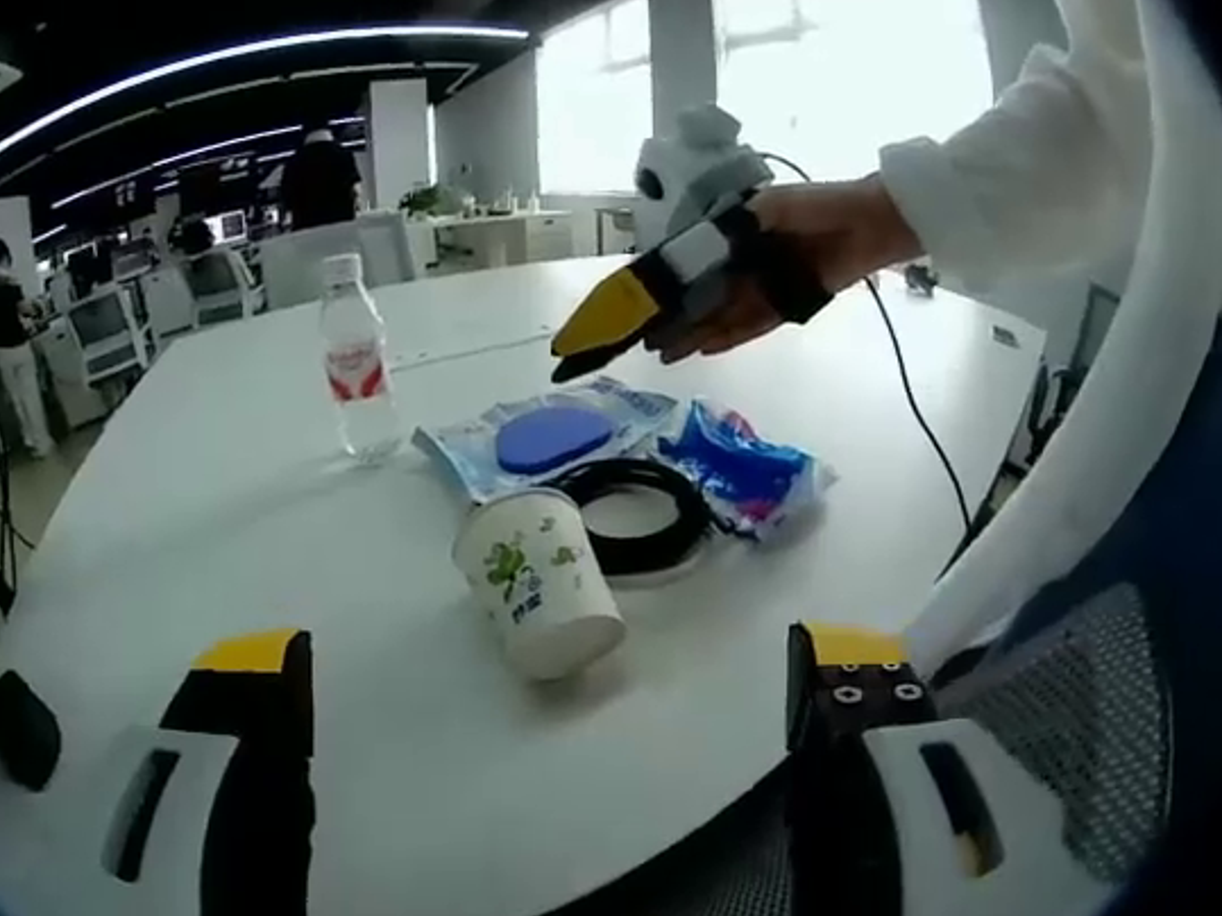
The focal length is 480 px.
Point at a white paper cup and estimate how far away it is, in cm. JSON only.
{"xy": [522, 552], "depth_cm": 21.8}
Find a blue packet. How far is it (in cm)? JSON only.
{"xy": [753, 484], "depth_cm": 32.8}
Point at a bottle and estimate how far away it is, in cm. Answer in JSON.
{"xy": [350, 325], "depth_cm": 34.0}
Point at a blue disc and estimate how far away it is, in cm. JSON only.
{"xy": [542, 438], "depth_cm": 40.0}
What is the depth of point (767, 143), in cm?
227.8
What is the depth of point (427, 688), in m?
0.21
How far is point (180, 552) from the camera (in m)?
0.28
